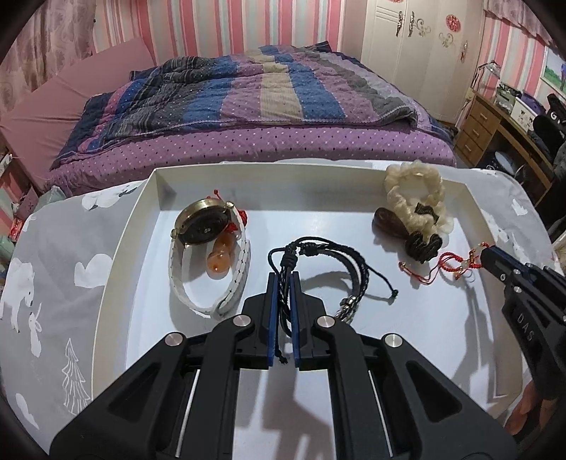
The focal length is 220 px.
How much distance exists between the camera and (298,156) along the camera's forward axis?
766mm

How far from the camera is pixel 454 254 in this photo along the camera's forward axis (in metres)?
0.16

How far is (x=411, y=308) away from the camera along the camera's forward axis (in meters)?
0.14

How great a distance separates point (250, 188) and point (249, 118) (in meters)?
0.69

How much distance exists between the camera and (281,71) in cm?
110.1

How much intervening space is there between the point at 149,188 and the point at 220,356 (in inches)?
6.56

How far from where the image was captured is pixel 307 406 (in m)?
0.10

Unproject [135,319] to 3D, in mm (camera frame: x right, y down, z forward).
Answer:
(-113, 72, 128)

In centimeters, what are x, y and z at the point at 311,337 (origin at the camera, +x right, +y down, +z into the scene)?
(1.0, 3.9, 6.9)

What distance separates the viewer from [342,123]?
2.510ft

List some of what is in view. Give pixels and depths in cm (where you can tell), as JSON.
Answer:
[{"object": "black braided cord bracelet", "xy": [354, 269]}, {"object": "orange charm", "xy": [219, 261], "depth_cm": 15.6}, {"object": "striped purple quilt", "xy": [248, 92], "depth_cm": 87.3}, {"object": "shallow white tray", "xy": [117, 244]}]

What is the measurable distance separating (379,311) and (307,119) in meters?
0.77

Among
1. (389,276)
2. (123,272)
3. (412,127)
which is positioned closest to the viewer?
(123,272)

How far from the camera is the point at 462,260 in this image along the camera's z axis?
0.524ft

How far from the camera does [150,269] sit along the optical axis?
0.15 metres

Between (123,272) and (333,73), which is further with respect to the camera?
(333,73)

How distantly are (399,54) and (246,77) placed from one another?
63.91 inches

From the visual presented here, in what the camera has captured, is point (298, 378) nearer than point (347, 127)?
Yes
